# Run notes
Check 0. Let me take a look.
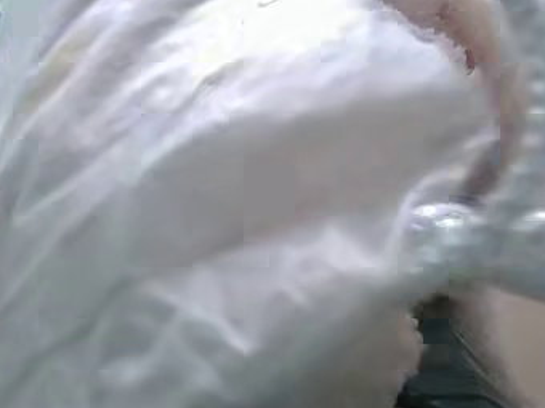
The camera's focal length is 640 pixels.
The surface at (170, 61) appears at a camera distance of 81 mm.
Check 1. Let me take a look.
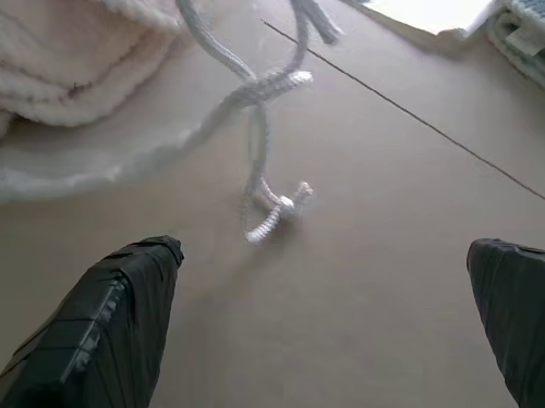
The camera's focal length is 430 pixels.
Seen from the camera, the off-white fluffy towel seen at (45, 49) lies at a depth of 144 mm.
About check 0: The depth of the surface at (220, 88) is 70 mm.
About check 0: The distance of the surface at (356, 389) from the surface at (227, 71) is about 37 mm.
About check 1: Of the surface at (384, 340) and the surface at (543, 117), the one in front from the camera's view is the surface at (384, 340).
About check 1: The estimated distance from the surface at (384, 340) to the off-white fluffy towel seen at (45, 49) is 149 mm.
